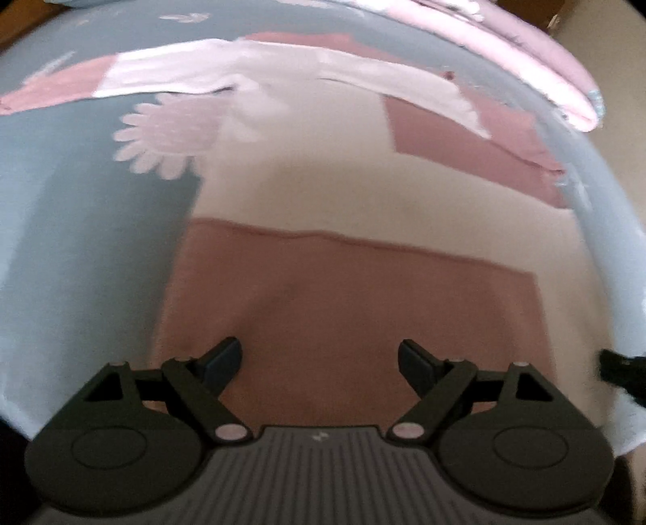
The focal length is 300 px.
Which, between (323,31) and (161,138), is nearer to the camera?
(161,138)

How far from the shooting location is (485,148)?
1.033 feet

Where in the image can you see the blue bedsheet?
[81, 250]

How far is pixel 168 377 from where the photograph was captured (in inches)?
3.21

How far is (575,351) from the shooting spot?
0.222 meters

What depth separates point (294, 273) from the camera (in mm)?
179

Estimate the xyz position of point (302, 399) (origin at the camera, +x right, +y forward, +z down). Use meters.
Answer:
(-0.010, 0.149, 0.065)

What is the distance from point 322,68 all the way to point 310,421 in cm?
34.1

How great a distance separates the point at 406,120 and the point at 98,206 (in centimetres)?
30.1

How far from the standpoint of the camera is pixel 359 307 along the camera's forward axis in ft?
0.593

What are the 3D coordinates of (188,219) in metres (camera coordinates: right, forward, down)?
(-0.085, 0.178, -0.035)

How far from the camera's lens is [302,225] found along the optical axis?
0.195m

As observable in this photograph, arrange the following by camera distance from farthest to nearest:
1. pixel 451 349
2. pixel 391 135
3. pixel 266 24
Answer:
pixel 266 24, pixel 391 135, pixel 451 349

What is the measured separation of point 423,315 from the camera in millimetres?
190

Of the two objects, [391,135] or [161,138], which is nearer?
[161,138]

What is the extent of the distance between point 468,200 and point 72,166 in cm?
35.6

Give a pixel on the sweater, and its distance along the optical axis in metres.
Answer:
(346,306), 0.179 metres

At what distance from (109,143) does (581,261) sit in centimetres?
54.6

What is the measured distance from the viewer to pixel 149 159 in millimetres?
192
